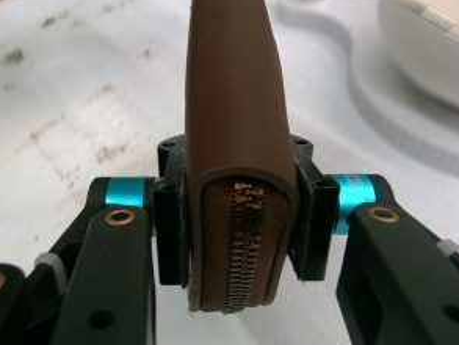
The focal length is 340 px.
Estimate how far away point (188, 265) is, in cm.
9.6
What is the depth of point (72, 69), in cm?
31.3
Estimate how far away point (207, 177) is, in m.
0.085
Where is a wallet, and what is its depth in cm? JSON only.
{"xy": [235, 112], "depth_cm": 9.1}
